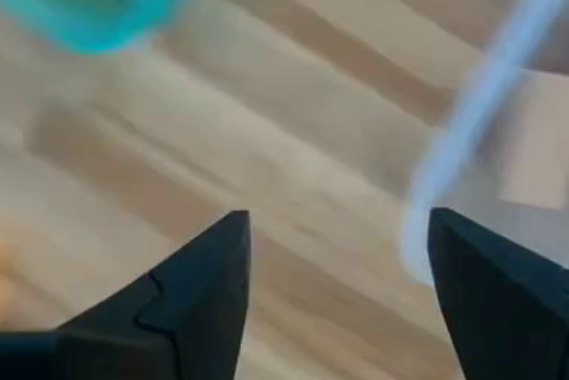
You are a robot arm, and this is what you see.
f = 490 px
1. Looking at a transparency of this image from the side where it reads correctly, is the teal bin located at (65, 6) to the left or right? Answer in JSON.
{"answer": "left"}
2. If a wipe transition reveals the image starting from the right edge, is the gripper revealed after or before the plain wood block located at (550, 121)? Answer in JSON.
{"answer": "after"}
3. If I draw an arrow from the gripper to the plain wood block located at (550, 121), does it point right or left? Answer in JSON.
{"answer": "right"}
